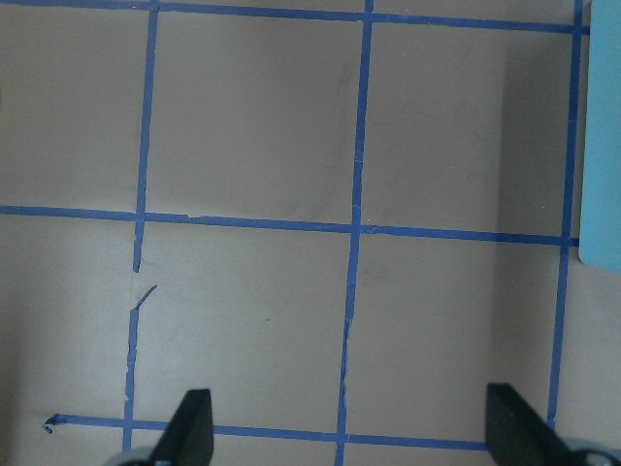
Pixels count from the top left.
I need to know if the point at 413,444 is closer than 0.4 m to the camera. No
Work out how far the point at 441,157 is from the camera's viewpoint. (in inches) 20.1 in
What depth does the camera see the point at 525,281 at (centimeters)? 51.3 cm
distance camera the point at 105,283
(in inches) 20.3 in
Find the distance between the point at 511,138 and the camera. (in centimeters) 51.0 cm
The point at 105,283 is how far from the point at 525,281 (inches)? 19.0 in
